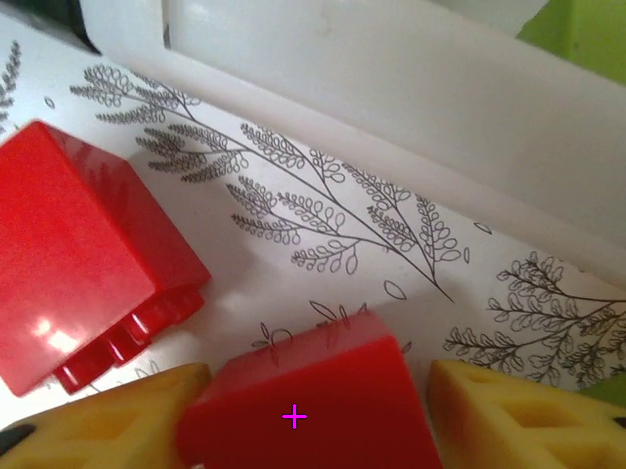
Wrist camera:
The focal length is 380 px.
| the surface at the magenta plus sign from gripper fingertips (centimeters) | 2.9 |
